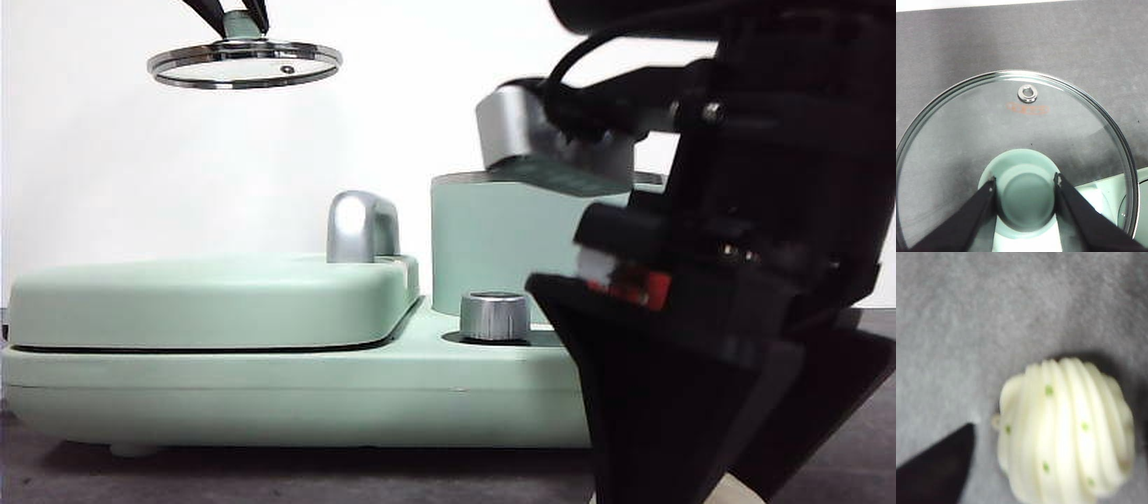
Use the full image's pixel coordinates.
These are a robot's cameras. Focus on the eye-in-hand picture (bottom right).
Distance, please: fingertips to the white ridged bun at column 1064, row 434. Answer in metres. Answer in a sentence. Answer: The white ridged bun at column 1064, row 434 lies roughly 0.019 metres from the fingertips.
